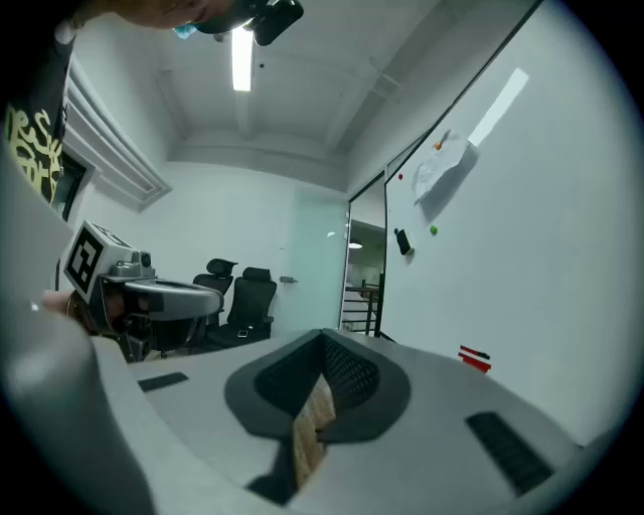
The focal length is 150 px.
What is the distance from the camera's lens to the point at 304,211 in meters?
1.796

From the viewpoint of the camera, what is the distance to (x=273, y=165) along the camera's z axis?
5.745 ft

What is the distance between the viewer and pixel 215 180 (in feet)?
5.082

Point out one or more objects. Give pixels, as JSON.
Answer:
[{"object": "eraser", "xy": [403, 242]}]

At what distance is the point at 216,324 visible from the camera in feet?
3.780

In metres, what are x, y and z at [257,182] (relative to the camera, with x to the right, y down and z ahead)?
(-0.810, -0.902, 1.680)

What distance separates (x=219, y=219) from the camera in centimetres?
153.7

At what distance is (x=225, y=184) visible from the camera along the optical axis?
1.581 meters

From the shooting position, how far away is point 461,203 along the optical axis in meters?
0.286

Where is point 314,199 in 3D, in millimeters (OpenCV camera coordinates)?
(-107, -706, 1840)

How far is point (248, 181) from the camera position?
165.3 centimetres
